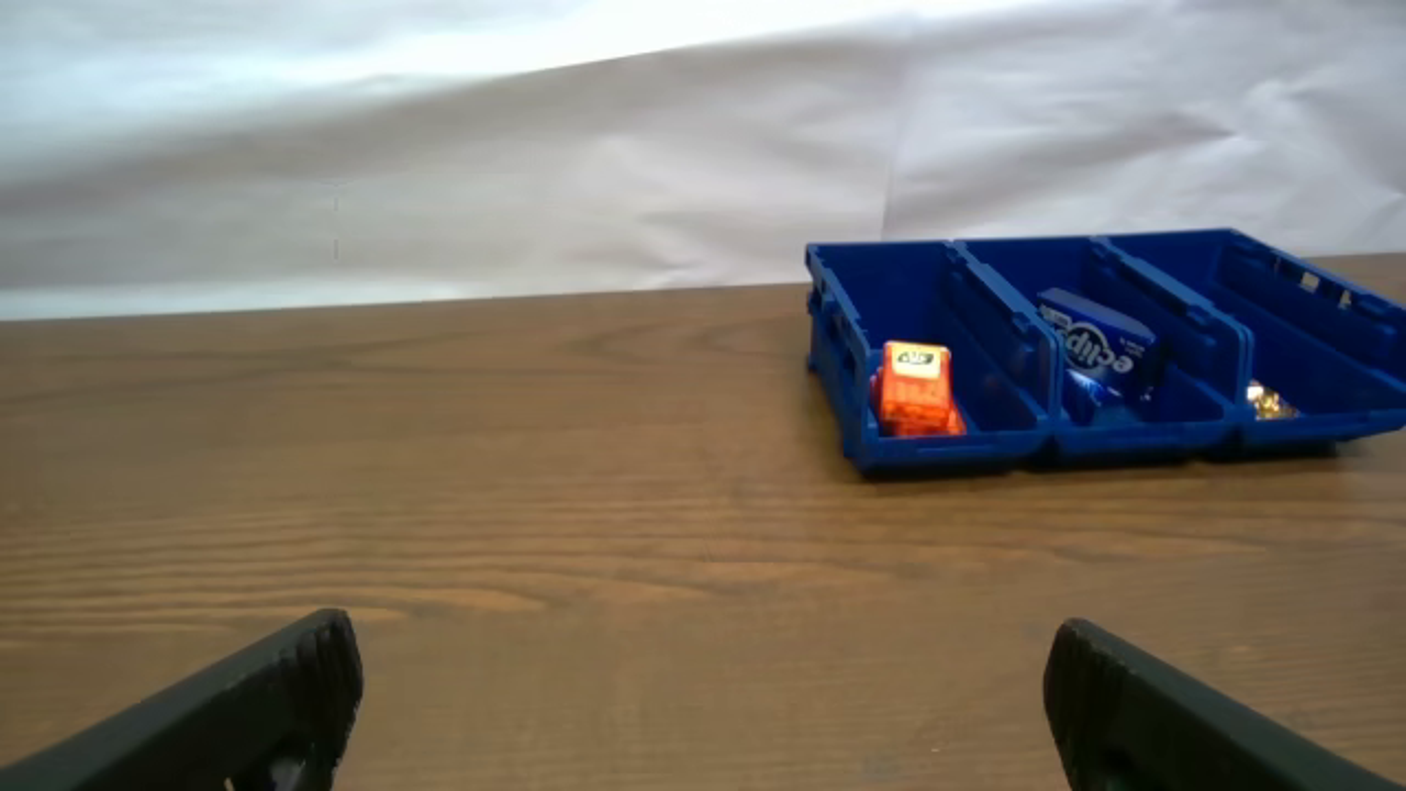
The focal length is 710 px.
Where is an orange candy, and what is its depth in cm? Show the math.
Location: (917, 385)
Edge pixels: (872, 390), (951, 386)
Apparent span = √((951 - 872)² + (390 - 386)²) = 79 px
Real span ≈ 4.2 cm
Distance from the camera = focal length × real span / apparent span = 710 × 4.2 / 79 = 37.7 cm
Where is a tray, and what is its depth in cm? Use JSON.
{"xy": [1000, 440], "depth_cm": 36.7}
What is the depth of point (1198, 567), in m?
0.331
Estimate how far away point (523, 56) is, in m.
0.516
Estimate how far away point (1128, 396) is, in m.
0.426
